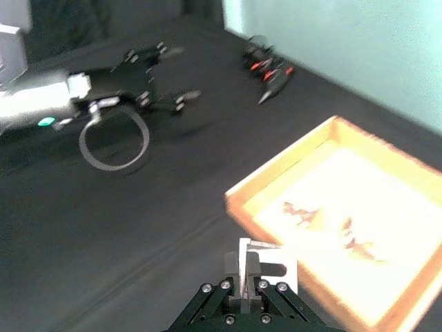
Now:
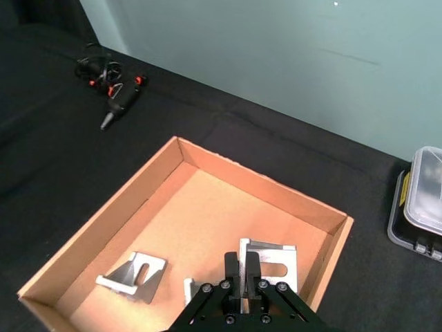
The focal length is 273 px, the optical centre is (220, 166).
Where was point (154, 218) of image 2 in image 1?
[306, 174]
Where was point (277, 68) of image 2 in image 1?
[394, 86]
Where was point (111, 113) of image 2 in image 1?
[269, 92]
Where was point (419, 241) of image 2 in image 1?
out of view
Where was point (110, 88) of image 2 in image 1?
[269, 73]
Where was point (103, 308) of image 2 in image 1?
[270, 222]
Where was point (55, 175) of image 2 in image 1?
[224, 127]
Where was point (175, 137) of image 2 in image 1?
[335, 117]
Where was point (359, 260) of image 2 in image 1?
out of view
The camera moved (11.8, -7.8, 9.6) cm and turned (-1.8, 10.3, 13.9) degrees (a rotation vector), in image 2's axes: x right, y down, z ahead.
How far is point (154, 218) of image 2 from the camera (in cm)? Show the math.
In image 1: (306, 174)
Lens distortion: small
With the camera's turn undone = (306, 174) rotated by (1.8, -10.3, -13.9) degrees = (253, 151)
Disparity in x = 253 - 154 = 99 px
Pixels from centre = 253 - 220 = 33 px
Depth = (focal length · move right - pixels from centre · move ahead) / disparity = (273 · 11.8 - 33 · 9.6) / 99 = (3221.4 - 316.8) / 99 = 2904.6 / 99 = 29.3 cm
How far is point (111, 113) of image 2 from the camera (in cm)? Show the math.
In image 1: (269, 92)
Lens distortion: small
With the camera's turn undone = (269, 92) rotated by (1.8, -10.3, -13.9) degrees = (200, 80)
Disparity in x = 200 - 111 = 89 px
Pixels from centre = 200 - 220 = -20 px
Depth = (focal length · move right - pixels from centre · move ahead) / disparity = (273 · 11.8 - (-20) · 9.6) / 89 = (3221.4 - (-192)) / 89 = 3413.4 / 89 = 38.4 cm
